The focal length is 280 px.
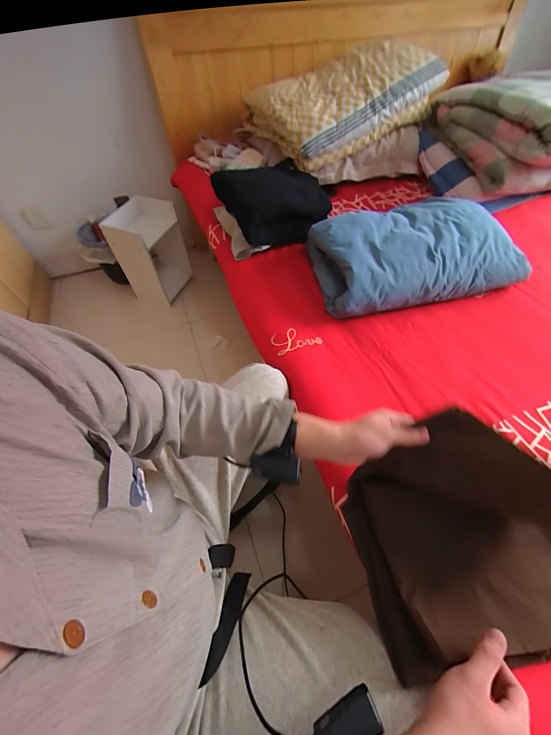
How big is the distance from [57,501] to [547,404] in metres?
0.869

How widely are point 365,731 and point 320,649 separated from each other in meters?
0.129

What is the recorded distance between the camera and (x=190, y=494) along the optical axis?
1.744 feet

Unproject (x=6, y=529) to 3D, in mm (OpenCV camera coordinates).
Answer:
(-150, 90, 157)

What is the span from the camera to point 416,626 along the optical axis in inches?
14.52

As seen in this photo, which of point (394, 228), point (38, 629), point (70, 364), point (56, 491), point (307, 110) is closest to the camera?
point (38, 629)

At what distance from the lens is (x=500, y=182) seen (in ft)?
3.436

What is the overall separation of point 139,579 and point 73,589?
0.078 meters

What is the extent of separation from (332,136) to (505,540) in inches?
55.31

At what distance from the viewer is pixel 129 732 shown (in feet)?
0.615

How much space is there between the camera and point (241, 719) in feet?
1.167

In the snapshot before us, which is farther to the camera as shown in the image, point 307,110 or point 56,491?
point 307,110

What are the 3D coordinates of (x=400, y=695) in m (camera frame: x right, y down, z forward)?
(0.161, 0.421, 0.363)

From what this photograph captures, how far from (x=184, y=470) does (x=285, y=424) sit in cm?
26.1

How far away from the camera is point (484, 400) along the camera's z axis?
0.637 m

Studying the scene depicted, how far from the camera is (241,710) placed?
1.182 ft

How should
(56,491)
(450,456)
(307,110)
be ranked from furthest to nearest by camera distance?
(307,110) → (450,456) → (56,491)

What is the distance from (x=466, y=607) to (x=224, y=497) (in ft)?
1.343

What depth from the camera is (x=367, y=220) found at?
2.768 feet

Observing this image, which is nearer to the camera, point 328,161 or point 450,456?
point 450,456

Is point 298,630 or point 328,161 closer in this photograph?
point 298,630

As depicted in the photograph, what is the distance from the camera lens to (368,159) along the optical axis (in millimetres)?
1277

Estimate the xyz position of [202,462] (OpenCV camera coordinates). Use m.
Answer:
(-0.141, 0.183, 0.544)
